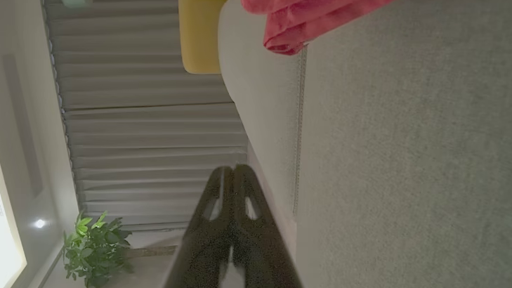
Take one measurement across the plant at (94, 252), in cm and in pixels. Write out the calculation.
Physical span ≈ 71.4 cm
Edge pixels: (66, 275), (123, 230)
Apparent span = √((123 − 66)² + (275 − 230)²) = 73 px
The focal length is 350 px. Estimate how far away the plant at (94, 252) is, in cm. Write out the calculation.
Depth = focal length × physical span ÷ apparent span = 350 × 71.4 ÷ 73 = 342.3 cm
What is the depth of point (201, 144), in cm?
396.7
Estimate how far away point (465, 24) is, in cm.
14.6
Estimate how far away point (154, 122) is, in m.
3.840
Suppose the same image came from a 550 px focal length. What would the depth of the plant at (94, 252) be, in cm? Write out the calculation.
Depth = focal length × physical span ÷ apparent span = 550 × 71.4 ÷ 73 = 537.9 cm
